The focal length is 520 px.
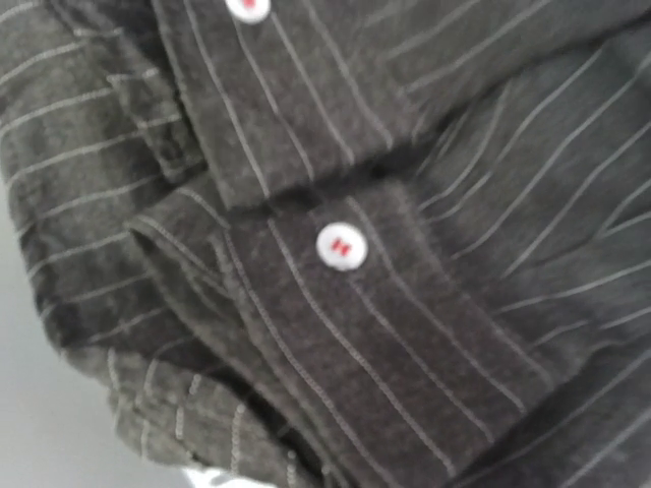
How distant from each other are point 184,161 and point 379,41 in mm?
60

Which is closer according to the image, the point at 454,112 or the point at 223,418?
the point at 223,418

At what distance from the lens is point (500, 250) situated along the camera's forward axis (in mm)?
133

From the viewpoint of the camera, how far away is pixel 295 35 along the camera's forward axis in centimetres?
12.5

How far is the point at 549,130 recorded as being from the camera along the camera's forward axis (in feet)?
0.43

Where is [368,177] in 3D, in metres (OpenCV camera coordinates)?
(0.012, -0.017, 0.127)

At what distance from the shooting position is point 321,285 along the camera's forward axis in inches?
4.30

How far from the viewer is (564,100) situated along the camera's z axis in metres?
0.13

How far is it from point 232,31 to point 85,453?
0.21m

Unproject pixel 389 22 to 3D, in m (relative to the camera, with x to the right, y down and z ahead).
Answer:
(0.019, -0.060, 0.133)

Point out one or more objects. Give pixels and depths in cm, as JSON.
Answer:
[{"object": "white button", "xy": [339, 248], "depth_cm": 11.6}]

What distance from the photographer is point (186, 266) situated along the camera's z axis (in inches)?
4.31

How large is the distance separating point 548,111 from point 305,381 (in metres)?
0.10

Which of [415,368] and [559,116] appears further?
[559,116]

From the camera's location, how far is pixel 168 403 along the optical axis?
0.10 m

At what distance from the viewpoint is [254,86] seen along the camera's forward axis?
4.68 inches

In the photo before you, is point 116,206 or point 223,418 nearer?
point 223,418

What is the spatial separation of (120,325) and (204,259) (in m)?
0.02
